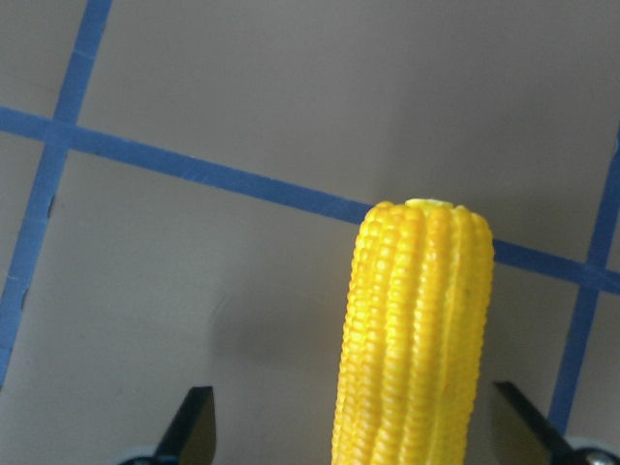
### Find the offset of the corn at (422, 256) from the fingertip point, expressed in the gripper frame. [meters]
0.024 m right, 0.051 m up and 0.006 m back

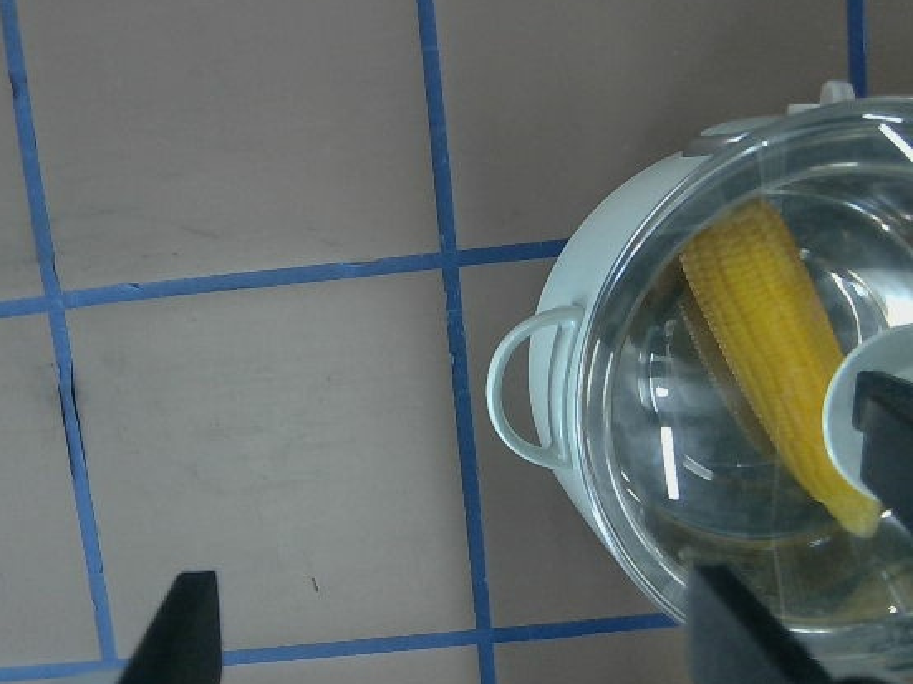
### Find the offset of the corn at (744, 274) from the fingertip point, expressed in the gripper frame. [meters]
0.154 m right, 0.054 m up and 0.203 m forward

